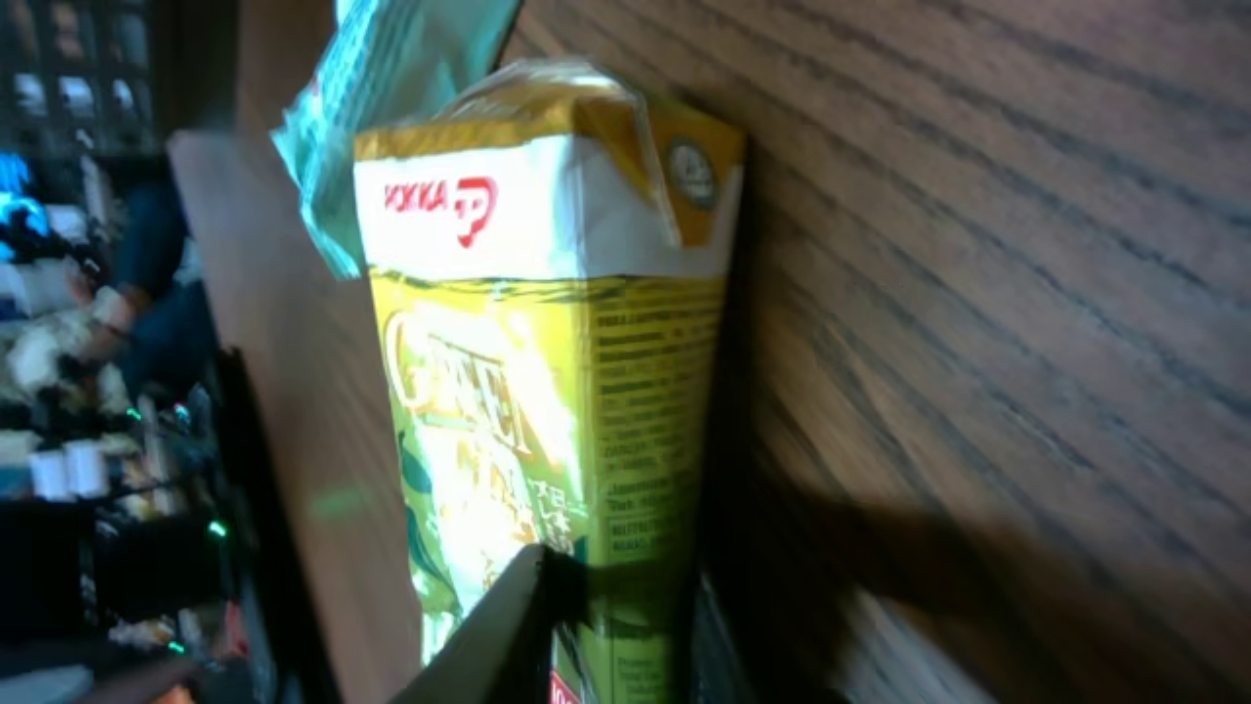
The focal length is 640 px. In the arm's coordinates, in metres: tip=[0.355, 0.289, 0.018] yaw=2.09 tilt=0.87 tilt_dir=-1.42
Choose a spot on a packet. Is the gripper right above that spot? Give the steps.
Packet: pixel (550, 202)
Where the gripper would land: (618, 582)
Error right in the image ≈ 0.003 m
Error up in the image ≈ 0.054 m
Image right, in the arm's axes = (cos(yaw), sin(yaw)) = (cos(2.09), sin(2.09)) = (-0.496, 0.868)
Image up, in the arm's axes = (-sin(yaw), cos(yaw)) = (-0.868, -0.496)
Move = error right * image right + error up * image up = 0.003 * (-0.496, 0.868) + 0.054 * (-0.868, -0.496) = (-0.048, -0.024) m
Goal = tip + move = (0.355, 0.289) + (-0.048, -0.024) = (0.307, 0.265) m
Length of the move = sqrt((-0.048)^2 + (-0.024)^2) = 0.054 m
Lined up (within 0.02 m)? 0.054 >= 0.02, so no
